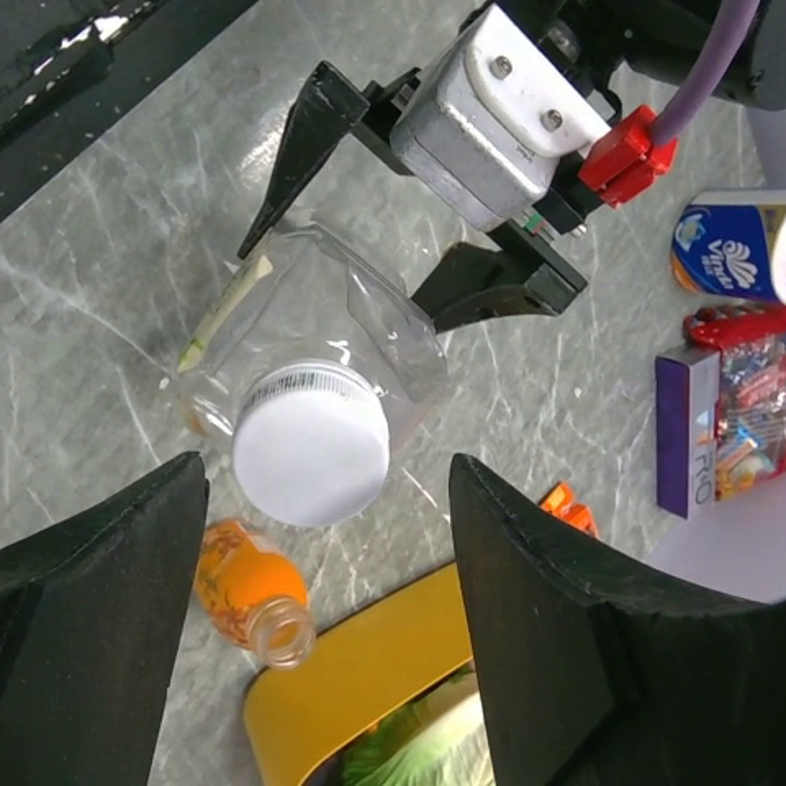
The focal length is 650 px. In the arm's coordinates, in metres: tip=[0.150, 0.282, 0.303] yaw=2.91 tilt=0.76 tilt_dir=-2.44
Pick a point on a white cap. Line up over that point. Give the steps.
White cap: pixel (311, 434)
Where the gripper would land: (305, 454)
Offset right in the image ~ 0.002 m
Offset up in the image ~ 0.006 m
Image right, in the arm's axes = (cos(yaw), sin(yaw)) = (cos(2.91), sin(2.91)) = (-0.973, 0.230)
Image up, in the arm's axes = (-sin(yaw), cos(yaw)) = (-0.230, -0.973)
Move = offset right * image right + offset up * image up = 0.002 * (-0.973, 0.230) + 0.006 * (-0.230, -0.973) = (-0.003, -0.005) m
New position = tip + move = (0.150, 0.282) + (-0.003, -0.005) = (0.147, 0.277) m
Length of the move = sqrt((-0.003)**2 + (-0.005)**2) = 0.006 m
Already lined up (within 0.02 m)? 0.006 < 0.02, so yes
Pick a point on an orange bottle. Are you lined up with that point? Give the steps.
Orange bottle: pixel (249, 588)
Where the gripper would land: (305, 454)
Offset right in the image ~ 0.055 m (as if seen from straight overhead; perspective puts the point's pixel left of the landing spot)
Offset up in the image ~ -0.172 m
Image right, in the arm's axes = (cos(yaw), sin(yaw)) = (cos(2.91), sin(2.91)) = (-0.973, 0.230)
Image up, in the arm's axes = (-sin(yaw), cos(yaw)) = (-0.230, -0.973)
Move = offset right * image right + offset up * image up = 0.055 * (-0.973, 0.230) + (-0.172) * (-0.230, -0.973) = (-0.014, 0.180) m
New position = tip + move = (0.150, 0.282) + (-0.014, 0.180) = (0.136, 0.462) m
Length of the move = sqrt((-0.014)**2 + 0.180**2) = 0.181 m
Lined up (within 0.02 m)? 0.181 >= 0.02, so no
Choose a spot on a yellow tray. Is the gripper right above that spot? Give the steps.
Yellow tray: pixel (406, 642)
Where the gripper would land: (305, 454)
Offset right in the image ~ 0.184 m
Offset up in the image ~ -0.269 m
Image right, in the arm's axes = (cos(yaw), sin(yaw)) = (cos(2.91), sin(2.91)) = (-0.973, 0.230)
Image up, in the arm's axes = (-sin(yaw), cos(yaw)) = (-0.230, -0.973)
Move = offset right * image right + offset up * image up = 0.184 * (-0.973, 0.230) + (-0.269) * (-0.230, -0.973) = (-0.117, 0.304) m
New position = tip + move = (0.150, 0.282) + (-0.117, 0.304) = (0.033, 0.586) m
Length of the move = sqrt((-0.117)**2 + 0.304**2) = 0.326 m
Lined up (within 0.02 m)? 0.326 >= 0.02, so no
